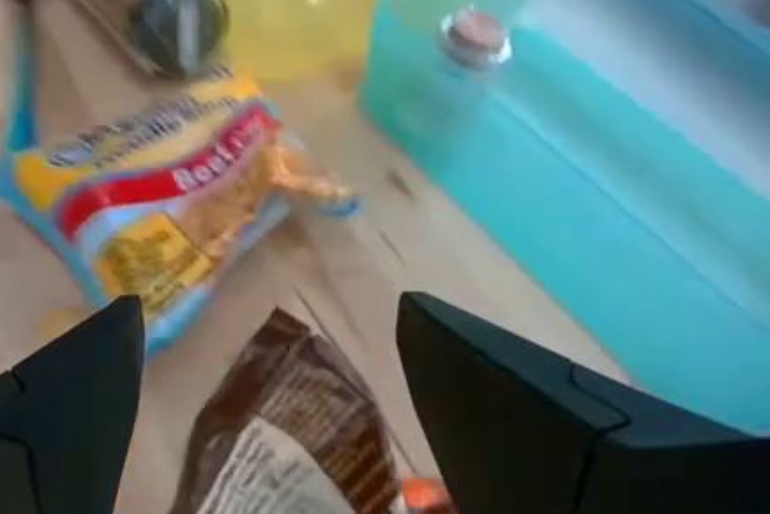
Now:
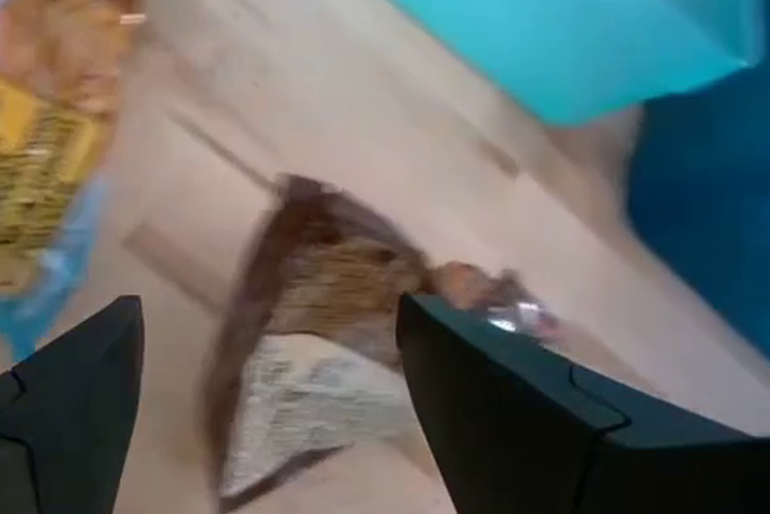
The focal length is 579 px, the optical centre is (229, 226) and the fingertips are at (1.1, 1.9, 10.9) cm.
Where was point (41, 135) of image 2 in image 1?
[180, 257]
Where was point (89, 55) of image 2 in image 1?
[220, 228]
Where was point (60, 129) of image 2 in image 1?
[190, 258]
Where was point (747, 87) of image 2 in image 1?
out of view
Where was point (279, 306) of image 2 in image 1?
[269, 402]
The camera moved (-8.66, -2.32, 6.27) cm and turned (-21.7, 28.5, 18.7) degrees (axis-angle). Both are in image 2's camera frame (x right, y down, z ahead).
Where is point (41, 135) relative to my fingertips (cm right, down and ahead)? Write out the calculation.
Same point in image 1: (180, 257)
Lens distortion: small
Corrected for the turn = (180, 257) rotated by (21.7, -28.5, -18.7) degrees = (-187, 89)
Disparity in x = -187 - 41 = -228 px
Pixels from centre = -187 - 229 = -416 px
Depth = (focal length × move right - pixels from centre × move ahead) / disparity = (579 × (-8.66) - (-416) × 6.27) / (-228) = (-5014.14 - (-2608.32)) / (-228) = -2405.82 / (-228) = 10.6 cm
Right of the camera = (x - centre x) × depth / focal length = (41 - 229) × 10.6 / 579 = -3.4 cm
Down from the camera = (y - centre y) × depth / focal length = (135 - 226) × 10.6 / 579 = -1.7 cm
From the fingertips = (right, down, depth) - fingertips = (-3.4, -1.7, 10.6) - (1.1, 1.9, 10.9) = (-4.5, -3.6, -0.3) cm
Is that point where the fingertips would close? no
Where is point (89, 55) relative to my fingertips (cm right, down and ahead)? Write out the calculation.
Same point in image 1: (220, 228)
Lens distortion: small
Corrected for the turn = (220, 228) rotated by (21.7, -28.5, -18.7) degrees = (-150, 39)
Disparity in x = -150 - 89 = -239 px
Pixels from centre = -150 - 229 = -379 px
Depth = (focal length × move right - pixels from centre × move ahead) / disparity = (579 × (-8.66) - (-379) × 6.27) / (-239) = (-5014.14 - (-2376.33)) / (-239) = -2637.81 / (-239) = 11.0 cm
Right of the camera = (x - centre x) × depth / focal length = (89 - 229) × 11.0 / 579 = -2.7 cm
Down from the camera = (y - centre y) × depth / focal length = (55 - 226) × 11.0 / 579 = -3.2 cm
From the fingertips = (right, down, depth) - fingertips = (-2.7, -3.2, 11.0) - (1.1, 1.9, 10.9) = (-3.8, -5.1, 0.1) cm
Is that point where the fingertips would close? no
